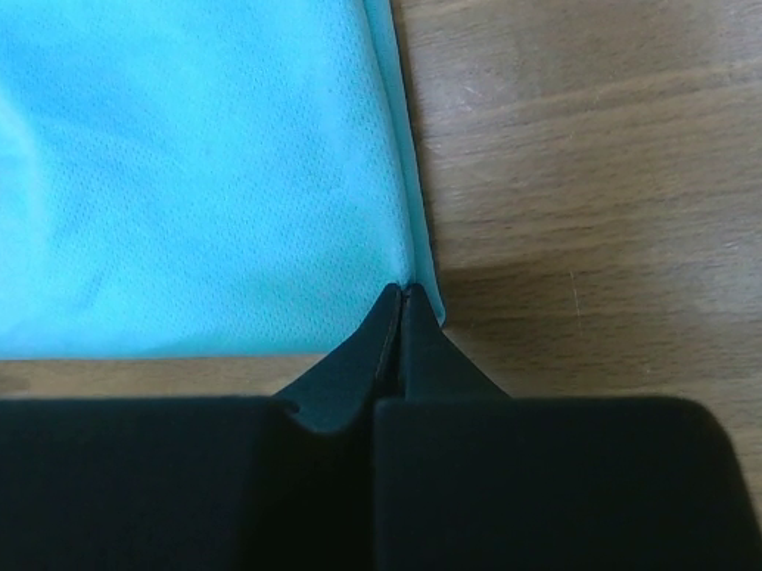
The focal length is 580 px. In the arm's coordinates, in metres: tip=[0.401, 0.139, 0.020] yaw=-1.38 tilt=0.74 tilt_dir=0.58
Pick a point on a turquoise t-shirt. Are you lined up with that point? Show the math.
Turquoise t-shirt: at (174, 115)
Spot straight below the gripper: (403, 298)
Offset right in the picture ~ -0.062 m
Offset up in the picture ~ 0.047 m
Picture right, in the arm's axes = (cos(yaw), sin(yaw)) = (cos(-1.38), sin(-1.38)) = (0.190, -0.982)
Picture up, in the arm's axes = (-sin(yaw), cos(yaw)) = (0.982, 0.190)
Move = offset right * picture right + offset up * picture up = -0.062 * (0.190, -0.982) + 0.047 * (0.982, 0.190) = (0.034, 0.070) m
Goal = tip + move = (0.401, 0.139) + (0.034, 0.070) = (0.435, 0.209) m
Length of the move = sqrt(0.034**2 + 0.070**2) = 0.078 m
Lined up (within 0.02 m)? 0.078 >= 0.02, so no
